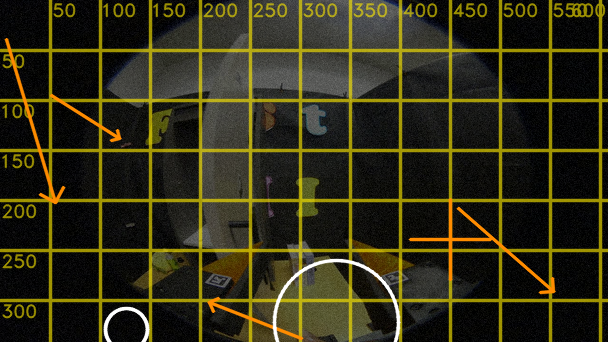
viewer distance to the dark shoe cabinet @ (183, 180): 0.509 metres
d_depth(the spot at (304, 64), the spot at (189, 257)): 0.717 metres
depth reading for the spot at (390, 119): 0.782 metres
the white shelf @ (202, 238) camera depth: 0.466 metres
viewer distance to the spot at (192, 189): 0.591 metres
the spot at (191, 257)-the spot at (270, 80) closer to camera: the spot at (191, 257)
